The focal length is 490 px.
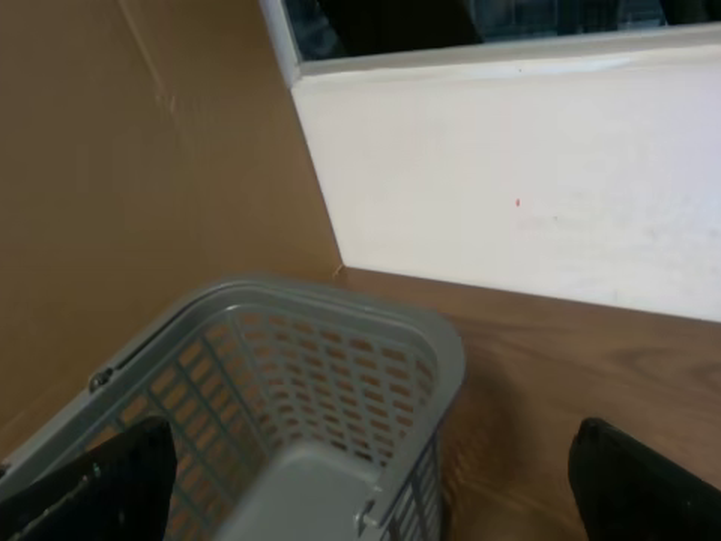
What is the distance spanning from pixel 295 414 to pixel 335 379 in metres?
0.12

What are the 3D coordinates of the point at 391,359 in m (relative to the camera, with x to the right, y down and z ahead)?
(0.027, 0.078, 0.426)

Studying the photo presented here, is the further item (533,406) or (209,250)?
(209,250)

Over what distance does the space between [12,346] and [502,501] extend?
1.759ft

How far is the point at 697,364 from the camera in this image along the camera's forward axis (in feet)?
2.02

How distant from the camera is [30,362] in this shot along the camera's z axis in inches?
19.59

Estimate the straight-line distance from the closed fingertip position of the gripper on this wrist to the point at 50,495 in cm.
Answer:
5.2

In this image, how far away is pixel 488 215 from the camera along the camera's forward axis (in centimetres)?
74.1

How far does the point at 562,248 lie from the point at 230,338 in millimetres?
488

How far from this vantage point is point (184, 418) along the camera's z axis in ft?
1.61

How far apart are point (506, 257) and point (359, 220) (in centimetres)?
26.7

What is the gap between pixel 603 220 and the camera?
655 millimetres

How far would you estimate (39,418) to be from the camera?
0.51 meters

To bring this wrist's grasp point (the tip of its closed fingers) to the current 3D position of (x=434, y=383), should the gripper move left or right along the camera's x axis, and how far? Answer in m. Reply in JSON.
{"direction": "right", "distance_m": 0.052}

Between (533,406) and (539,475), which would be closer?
(539,475)

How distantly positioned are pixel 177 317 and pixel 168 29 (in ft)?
1.14

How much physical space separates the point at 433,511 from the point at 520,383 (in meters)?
0.28

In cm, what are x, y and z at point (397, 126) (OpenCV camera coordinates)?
(5.5, -21.4, 72.9)

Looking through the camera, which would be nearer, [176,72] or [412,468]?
[412,468]

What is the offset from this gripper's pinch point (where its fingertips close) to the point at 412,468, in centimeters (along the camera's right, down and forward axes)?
(3.0, 8.4, 19.5)

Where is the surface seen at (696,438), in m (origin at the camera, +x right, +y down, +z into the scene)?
(0.382, 0.191, 0.543)

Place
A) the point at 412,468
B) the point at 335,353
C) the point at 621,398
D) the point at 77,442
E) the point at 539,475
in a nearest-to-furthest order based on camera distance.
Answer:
the point at 412,468, the point at 77,442, the point at 335,353, the point at 539,475, the point at 621,398

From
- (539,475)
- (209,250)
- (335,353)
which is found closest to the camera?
(335,353)

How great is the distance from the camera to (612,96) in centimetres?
56.3

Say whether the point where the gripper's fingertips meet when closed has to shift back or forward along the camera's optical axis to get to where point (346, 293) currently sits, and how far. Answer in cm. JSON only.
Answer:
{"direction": "forward", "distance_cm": 34.5}

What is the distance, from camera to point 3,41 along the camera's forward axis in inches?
17.29

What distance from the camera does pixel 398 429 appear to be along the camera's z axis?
48.5 centimetres
